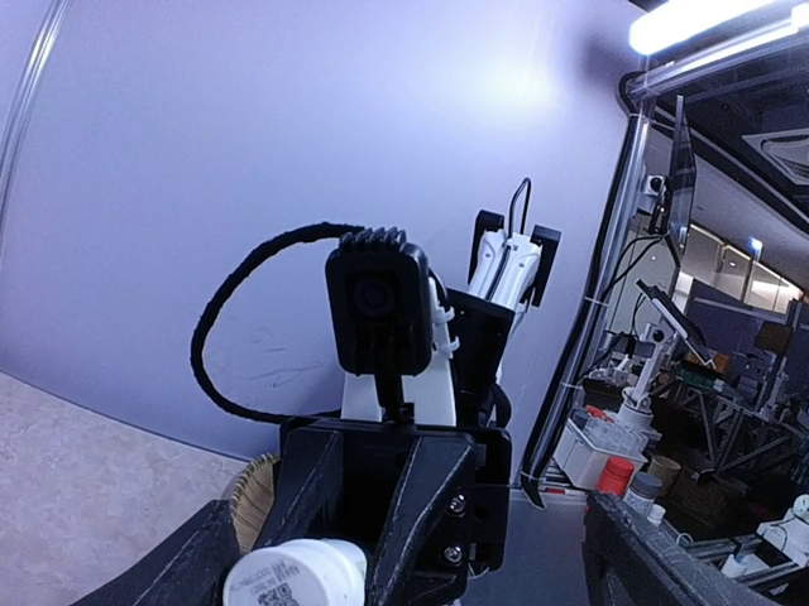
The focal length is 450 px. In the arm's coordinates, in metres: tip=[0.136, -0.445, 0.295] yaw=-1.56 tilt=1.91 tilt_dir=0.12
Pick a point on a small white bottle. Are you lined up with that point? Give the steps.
Small white bottle: at (293, 578)
Spot straight below the gripper: (390, 582)
Gap right in the image: about -0.022 m
Gap up in the image: about -0.018 m
Image right, in the arm's axes = (cos(yaw), sin(yaw)) = (cos(-1.56), sin(-1.56)) = (0.011, -1.000)
Image up, in the arm's axes = (-sin(yaw), cos(yaw)) = (1.000, 0.011)
Move = gap right * image right + gap up * image up = -0.022 * (0.011, -1.000) + (-0.018) * (1.000, 0.011) = (-0.018, 0.022) m
Goal = tip + move = (0.136, -0.445) + (-0.018, 0.022) = (0.118, -0.423) m
Distance to move = sqrt((-0.018)^2 + 0.022^2) = 0.028 m
Lined up (within 0.02 m)? 0.028 >= 0.02, so no
